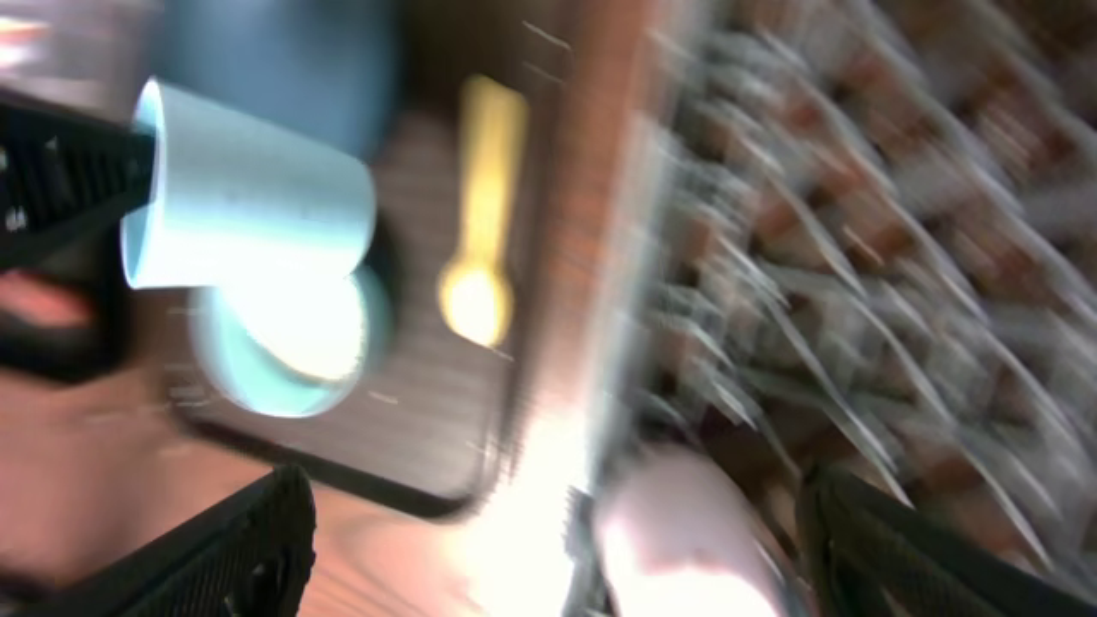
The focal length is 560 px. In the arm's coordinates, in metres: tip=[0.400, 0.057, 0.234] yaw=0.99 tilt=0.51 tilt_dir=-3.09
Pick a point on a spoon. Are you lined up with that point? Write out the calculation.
Spoon: pixel (473, 285)
Going straight down, the gripper lands at: (673, 357)
Offset right in the image ≈ -0.124 m
Offset up in the image ≈ 0.042 m
Image right, in the arm's axes = (cos(yaw), sin(yaw)) = (cos(0.99), sin(0.99)) = (0.549, 0.836)
Image up, in the arm's axes = (-sin(yaw), cos(yaw)) = (-0.836, 0.549)
Move = offset right × image right + offset up × image up = -0.124 × (0.549, 0.836) + 0.042 × (-0.836, 0.549) = (-0.103, -0.081) m
Goal = tip + move = (0.400, 0.057) + (-0.103, -0.081) = (0.297, -0.024) m
Length of the move = √((-0.103)² + (-0.081)²) = 0.131 m
Lined up (within 0.02 m)? 0.131 ≥ 0.02, so no
